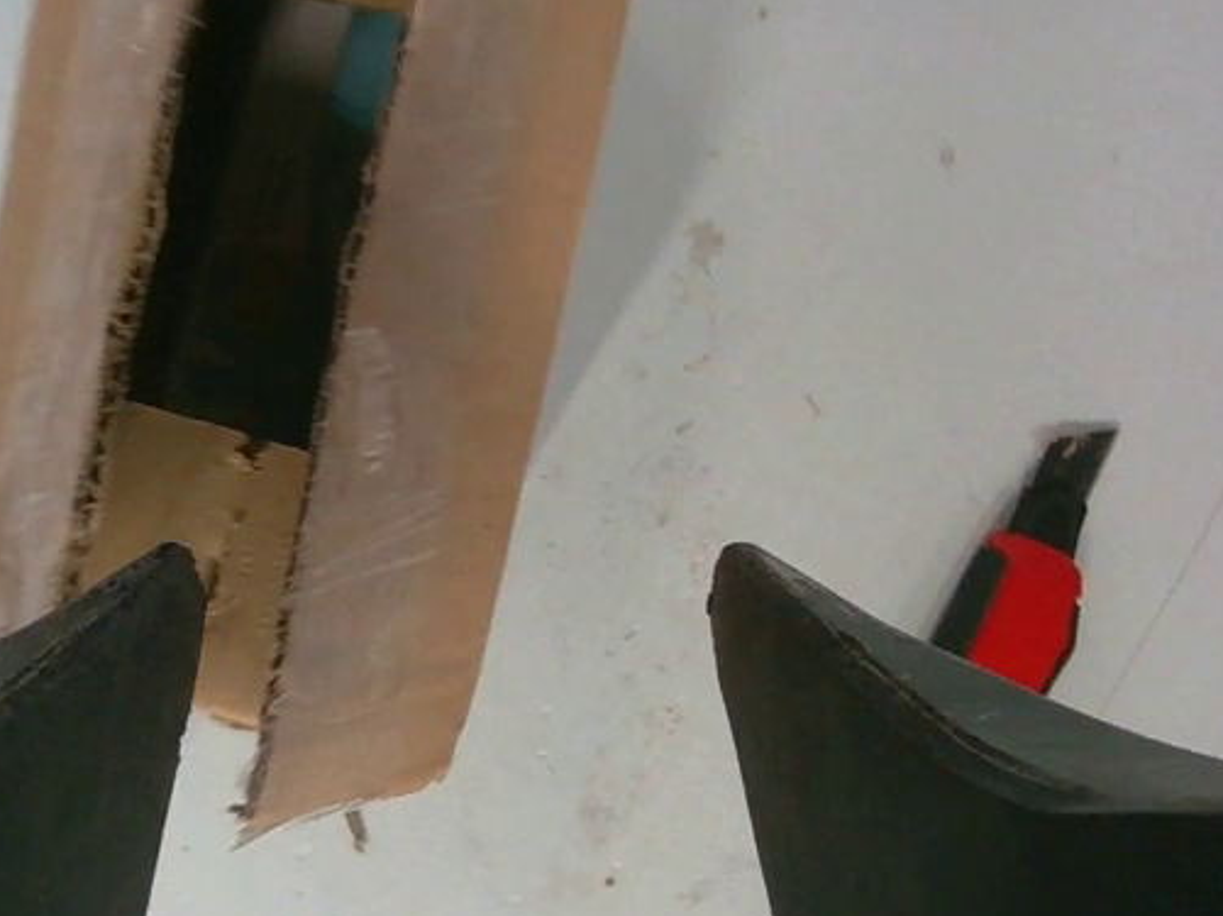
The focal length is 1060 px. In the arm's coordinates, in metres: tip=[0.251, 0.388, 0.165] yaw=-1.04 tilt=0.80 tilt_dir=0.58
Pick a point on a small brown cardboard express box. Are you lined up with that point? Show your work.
Small brown cardboard express box: pixel (345, 528)
Spot straight below the gripper: (460, 545)
Offset right in the picture ≈ -0.015 m
Offset up in the picture ≈ 0.006 m
Picture right, in the arm's axes = (cos(yaw), sin(yaw)) = (cos(-1.04), sin(-1.04)) = (0.506, -0.862)
Picture up, in the arm's axes = (-sin(yaw), cos(yaw)) = (0.862, 0.506)
Move = offset right * picture right + offset up * picture up = -0.015 * (0.506, -0.862) + 0.006 * (0.862, 0.506) = (-0.002, 0.016) m
Target = tip + move = (0.251, 0.388) + (-0.002, 0.016) = (0.249, 0.404) m
Length of the move = sqrt((-0.002)^2 + 0.016^2) = 0.016 m
Lined up (within 0.02 m)? 0.016 < 0.02, so yes
